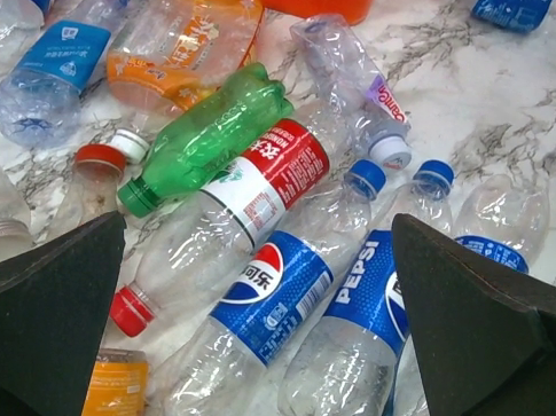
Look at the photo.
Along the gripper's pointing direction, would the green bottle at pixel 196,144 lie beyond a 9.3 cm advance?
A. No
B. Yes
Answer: B. Yes
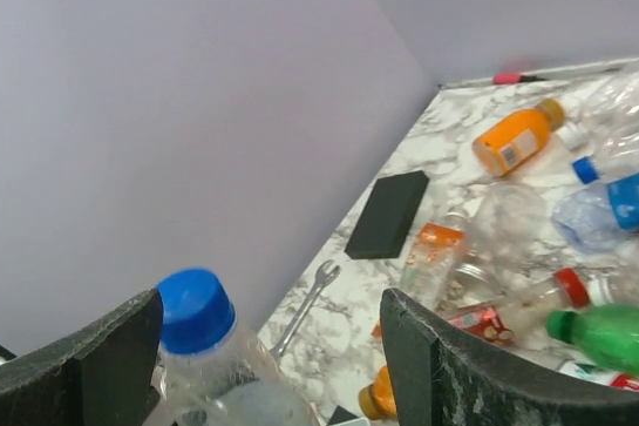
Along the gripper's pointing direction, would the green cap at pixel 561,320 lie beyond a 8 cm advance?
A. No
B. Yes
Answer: B. Yes
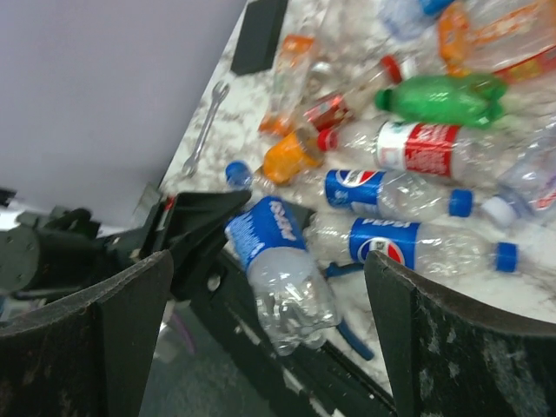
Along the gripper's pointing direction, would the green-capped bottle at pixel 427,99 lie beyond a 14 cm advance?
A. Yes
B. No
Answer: A. Yes
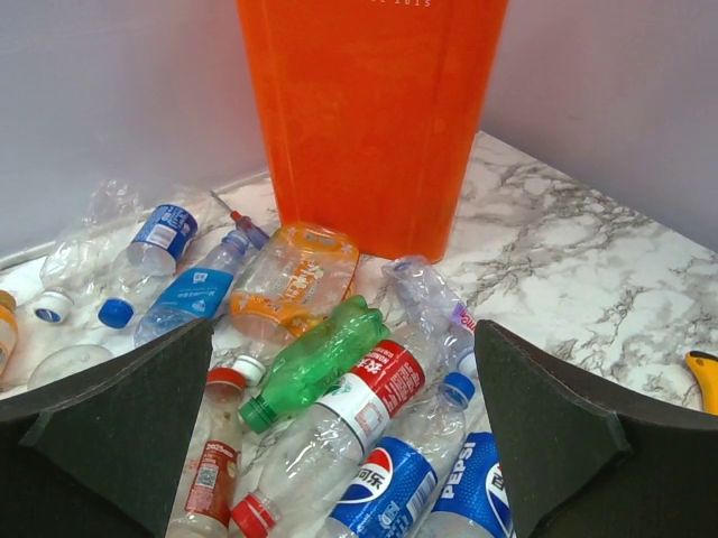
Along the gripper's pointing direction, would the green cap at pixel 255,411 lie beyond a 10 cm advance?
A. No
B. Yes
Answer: A. No
